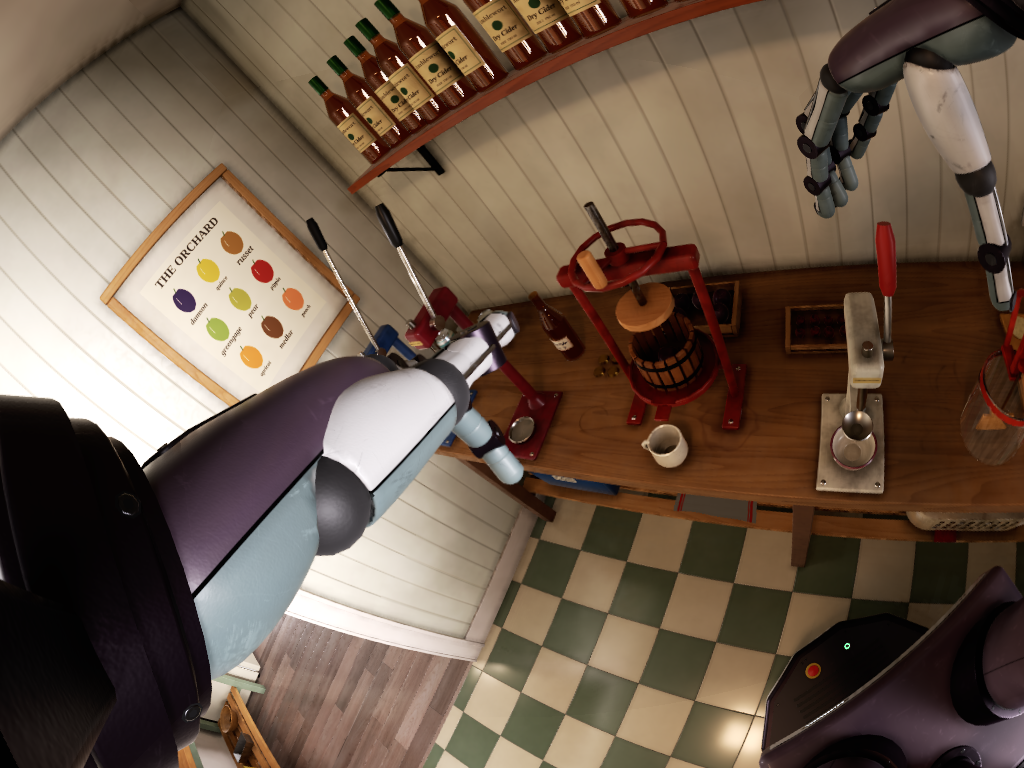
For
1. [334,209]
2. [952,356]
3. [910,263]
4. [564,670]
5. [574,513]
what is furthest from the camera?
[574,513]

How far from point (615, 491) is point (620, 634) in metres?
0.589

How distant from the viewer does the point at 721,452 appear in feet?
2.465

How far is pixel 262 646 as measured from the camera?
2555mm

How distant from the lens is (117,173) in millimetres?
689

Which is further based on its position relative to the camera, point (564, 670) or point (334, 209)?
point (564, 670)

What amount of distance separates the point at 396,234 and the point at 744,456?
777 mm

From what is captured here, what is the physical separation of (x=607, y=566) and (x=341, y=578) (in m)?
1.063

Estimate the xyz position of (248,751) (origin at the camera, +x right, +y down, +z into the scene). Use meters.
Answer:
(-1.673, 2.334, 1.589)

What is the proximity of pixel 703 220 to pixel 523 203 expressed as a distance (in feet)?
1.584

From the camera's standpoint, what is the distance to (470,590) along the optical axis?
5.520ft

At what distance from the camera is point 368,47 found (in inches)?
30.78

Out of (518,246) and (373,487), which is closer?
(373,487)

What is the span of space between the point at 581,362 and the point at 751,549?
101.0 centimetres

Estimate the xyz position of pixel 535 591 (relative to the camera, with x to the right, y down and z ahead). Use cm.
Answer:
(10.6, 93.7, 176.0)

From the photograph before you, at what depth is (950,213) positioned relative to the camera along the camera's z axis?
1.673 ft

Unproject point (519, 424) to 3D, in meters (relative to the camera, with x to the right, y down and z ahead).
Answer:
(0.019, 0.105, 1.096)

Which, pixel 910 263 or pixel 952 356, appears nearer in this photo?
pixel 952 356

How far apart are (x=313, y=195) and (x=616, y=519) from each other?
1.732 m

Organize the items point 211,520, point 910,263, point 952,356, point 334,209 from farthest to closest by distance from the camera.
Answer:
point 334,209, point 910,263, point 952,356, point 211,520

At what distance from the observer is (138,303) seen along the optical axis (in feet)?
2.583

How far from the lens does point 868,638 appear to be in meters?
0.739

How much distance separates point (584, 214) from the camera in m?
1.047
